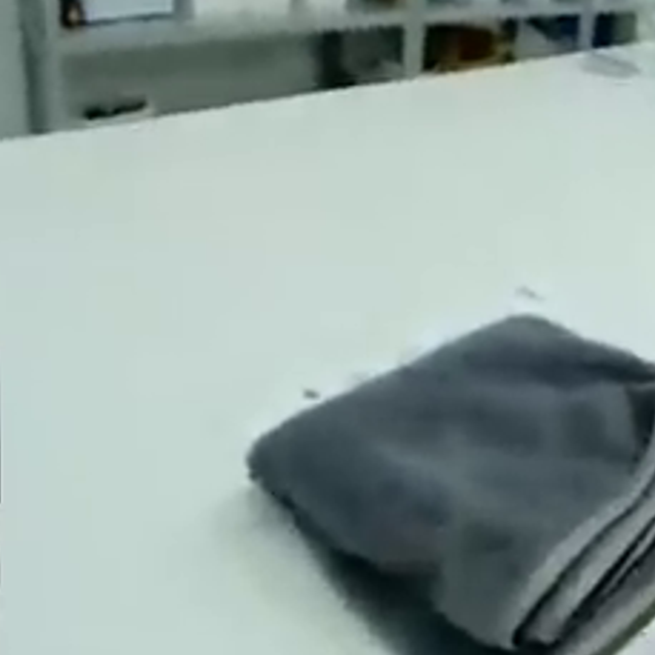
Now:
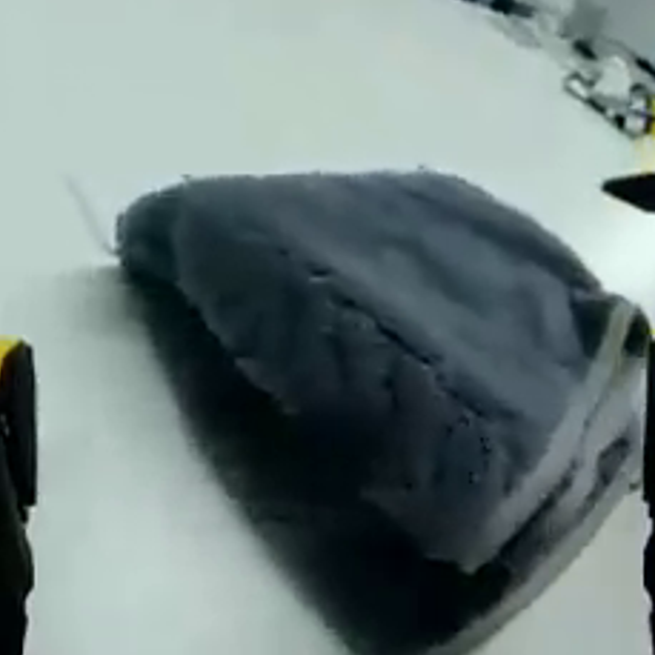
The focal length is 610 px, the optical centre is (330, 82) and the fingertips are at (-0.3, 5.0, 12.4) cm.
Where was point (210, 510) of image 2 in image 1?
[341, 635]
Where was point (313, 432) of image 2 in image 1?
[390, 576]
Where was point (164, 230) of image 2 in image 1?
[271, 464]
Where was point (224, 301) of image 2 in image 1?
[316, 506]
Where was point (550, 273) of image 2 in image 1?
[608, 380]
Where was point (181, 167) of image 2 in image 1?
[305, 378]
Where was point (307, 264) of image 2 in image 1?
[368, 467]
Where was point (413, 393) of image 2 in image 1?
[443, 546]
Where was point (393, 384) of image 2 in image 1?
[432, 541]
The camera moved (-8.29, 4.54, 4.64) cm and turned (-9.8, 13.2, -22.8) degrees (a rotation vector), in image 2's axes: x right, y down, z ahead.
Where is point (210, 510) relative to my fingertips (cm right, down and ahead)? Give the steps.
Same point in image 1: (341, 635)
Lens distortion: too large to triangulate
Estimated depth: about 14.3 cm
Right of the camera: about -3.5 cm
Down from the camera: about 12.5 cm
Offset = (right, down, depth) - fingertips = (-3.5, 12.5, 14.3) - (-0.3, 5.0, 12.4) = (-3.2, 7.5, 1.9) cm
Would the fingertips close on that exact spot? no
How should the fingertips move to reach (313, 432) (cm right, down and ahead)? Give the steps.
Same point in image 1: (390, 576)
Lens distortion: too large to triangulate
Estimated depth: about 14.1 cm
Right of the camera: about -0.4 cm
Down from the camera: about 9.2 cm
Offset = (right, down, depth) - fingertips = (-0.4, 9.2, 14.1) - (-0.3, 5.0, 12.4) = (-0.1, 4.2, 1.7) cm
Would the fingertips close on that exact spot? no
